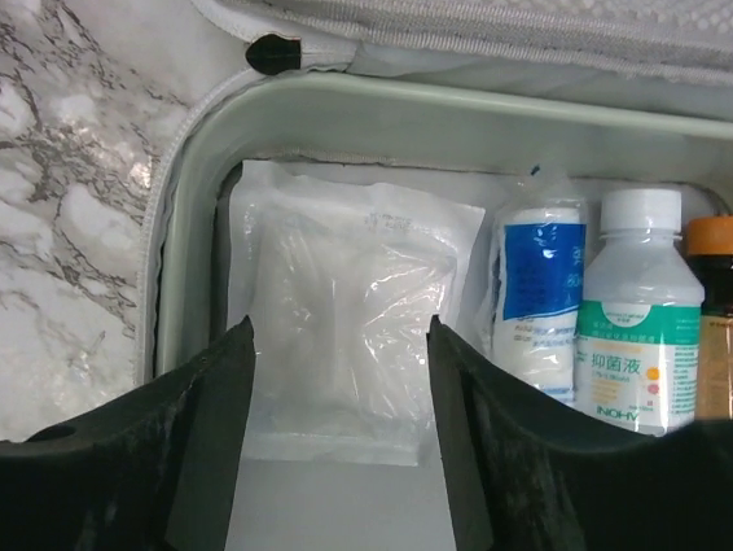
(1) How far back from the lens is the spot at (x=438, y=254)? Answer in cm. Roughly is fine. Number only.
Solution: 20
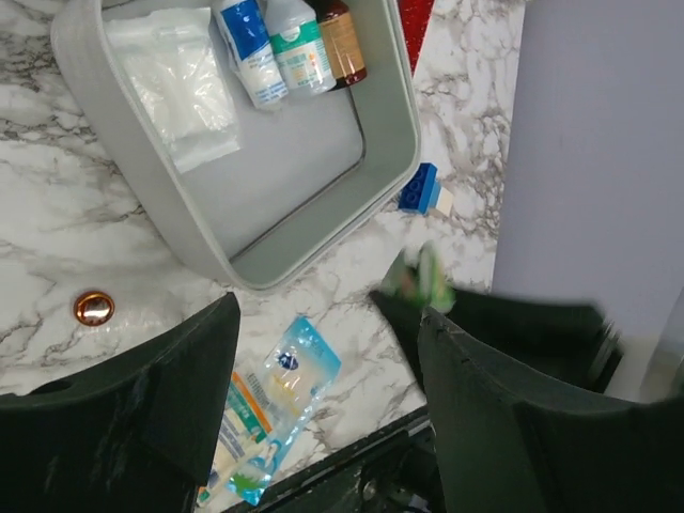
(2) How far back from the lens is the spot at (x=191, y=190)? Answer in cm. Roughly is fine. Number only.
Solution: 34
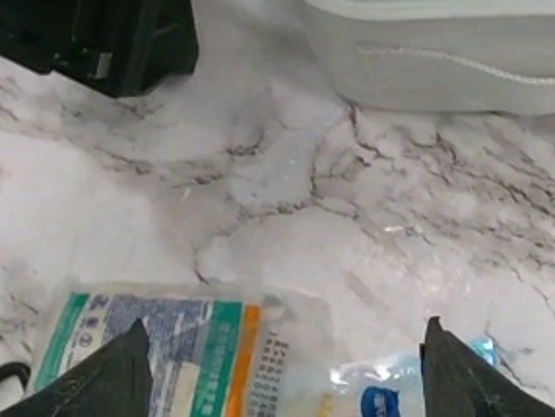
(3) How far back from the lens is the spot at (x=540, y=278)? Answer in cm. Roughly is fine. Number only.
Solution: 30
